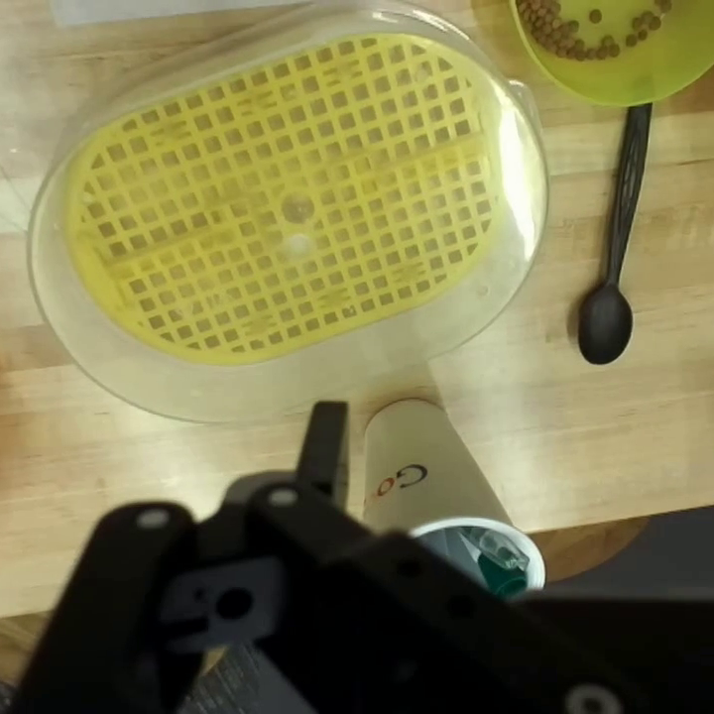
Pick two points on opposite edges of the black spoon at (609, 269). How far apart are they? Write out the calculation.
True span ≈ 13.6 cm
Edges: (601, 364), (622, 132)
Span in pixels = √((622 - 601)² + (364 - 132)²) = 233 px
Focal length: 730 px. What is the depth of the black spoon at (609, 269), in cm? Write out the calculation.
Depth = focal length · true span / span in pixels = 730 · 13.6 / 233 = 42.6 cm
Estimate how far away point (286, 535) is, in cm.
10.6
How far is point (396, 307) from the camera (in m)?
0.410
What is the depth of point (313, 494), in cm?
11.7
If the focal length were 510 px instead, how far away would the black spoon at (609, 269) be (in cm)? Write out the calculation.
Depth = focal length · true span / span in pixels = 510 · 13.6 / 233 = 29.8 cm
